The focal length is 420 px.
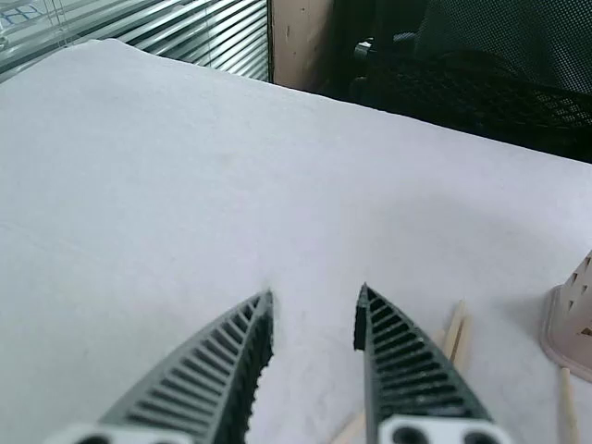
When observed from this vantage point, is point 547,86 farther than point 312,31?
No

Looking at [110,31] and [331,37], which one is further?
[331,37]

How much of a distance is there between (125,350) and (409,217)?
22.7 cm

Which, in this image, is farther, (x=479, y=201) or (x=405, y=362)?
(x=479, y=201)

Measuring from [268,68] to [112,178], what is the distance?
692 mm

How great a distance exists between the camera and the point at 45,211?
33.5 centimetres

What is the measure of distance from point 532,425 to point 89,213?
33.2 centimetres

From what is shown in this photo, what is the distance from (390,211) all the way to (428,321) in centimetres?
10.4

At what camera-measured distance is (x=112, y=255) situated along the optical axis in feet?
0.995

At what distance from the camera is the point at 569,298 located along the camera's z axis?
253 millimetres

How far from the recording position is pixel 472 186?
369 mm

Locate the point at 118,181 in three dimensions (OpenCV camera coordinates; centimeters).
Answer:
(-15.5, -3.3, 36.3)

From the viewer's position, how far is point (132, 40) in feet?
2.198

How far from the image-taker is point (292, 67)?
104.3 cm

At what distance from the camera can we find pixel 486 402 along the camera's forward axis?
0.761 ft

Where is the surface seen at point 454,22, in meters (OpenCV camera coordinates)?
(0.253, -0.319, 0.676)

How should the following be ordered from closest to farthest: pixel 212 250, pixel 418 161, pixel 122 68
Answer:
pixel 212 250 < pixel 418 161 < pixel 122 68

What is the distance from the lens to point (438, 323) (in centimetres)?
26.8

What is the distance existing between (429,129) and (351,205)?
0.153 meters

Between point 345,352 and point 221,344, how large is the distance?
16.2cm

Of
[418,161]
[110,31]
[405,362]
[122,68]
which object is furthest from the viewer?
[110,31]

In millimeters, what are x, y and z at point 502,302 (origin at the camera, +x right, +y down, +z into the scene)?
(137, 54, 280)

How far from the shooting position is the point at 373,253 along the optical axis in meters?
0.310
